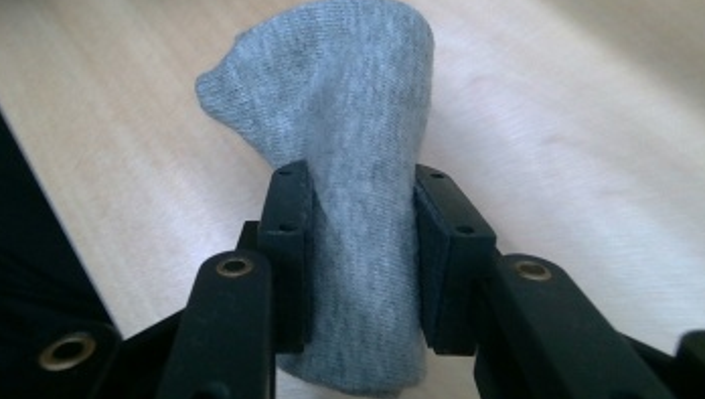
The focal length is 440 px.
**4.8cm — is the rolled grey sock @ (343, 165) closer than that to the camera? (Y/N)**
N.

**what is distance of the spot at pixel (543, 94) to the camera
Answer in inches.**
Around 5.5in.

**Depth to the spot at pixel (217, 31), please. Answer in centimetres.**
Around 16.1cm.

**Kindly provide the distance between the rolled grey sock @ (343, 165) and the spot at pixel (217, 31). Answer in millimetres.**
Around 105mm.

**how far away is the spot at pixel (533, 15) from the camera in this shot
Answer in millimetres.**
Around 147mm.

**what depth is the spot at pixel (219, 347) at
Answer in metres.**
Around 0.053m.

